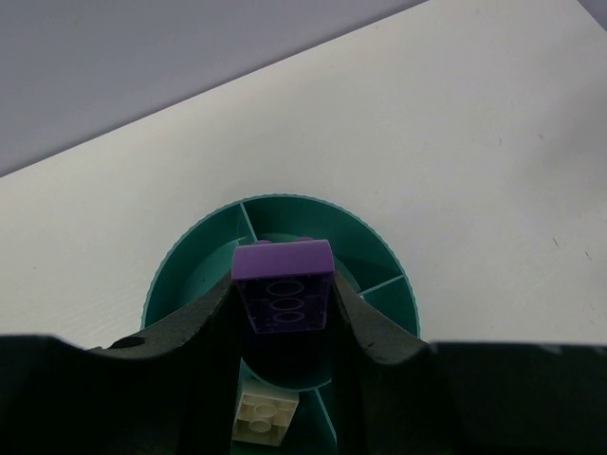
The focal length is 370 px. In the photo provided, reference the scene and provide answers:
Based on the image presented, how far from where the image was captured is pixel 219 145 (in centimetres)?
32.1

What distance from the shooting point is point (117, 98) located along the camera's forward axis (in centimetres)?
28.4

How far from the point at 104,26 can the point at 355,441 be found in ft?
0.867

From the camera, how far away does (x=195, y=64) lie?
0.303 meters

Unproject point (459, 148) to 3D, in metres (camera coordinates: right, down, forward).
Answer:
(0.157, -0.082, 0.369)

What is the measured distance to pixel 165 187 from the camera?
30.1 centimetres

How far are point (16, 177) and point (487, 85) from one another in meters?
0.454

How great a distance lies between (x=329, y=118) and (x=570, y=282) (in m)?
0.275

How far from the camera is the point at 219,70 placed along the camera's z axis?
327 mm

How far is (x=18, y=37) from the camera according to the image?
0.671 ft

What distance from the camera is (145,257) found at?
281mm

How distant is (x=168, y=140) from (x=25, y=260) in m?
0.139

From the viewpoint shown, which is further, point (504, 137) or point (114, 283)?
point (504, 137)

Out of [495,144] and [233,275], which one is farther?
[495,144]

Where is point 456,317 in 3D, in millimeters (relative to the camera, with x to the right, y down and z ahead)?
(131, 74, 314)

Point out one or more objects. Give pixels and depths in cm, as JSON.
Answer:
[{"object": "bowl", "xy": [190, 270], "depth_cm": 23.9}, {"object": "cream brick", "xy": [266, 417], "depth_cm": 20.4}, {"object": "purple brick", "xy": [283, 268], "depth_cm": 11.7}]

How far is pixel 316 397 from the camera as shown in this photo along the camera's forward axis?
0.617 feet

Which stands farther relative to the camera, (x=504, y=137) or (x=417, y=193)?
(x=504, y=137)
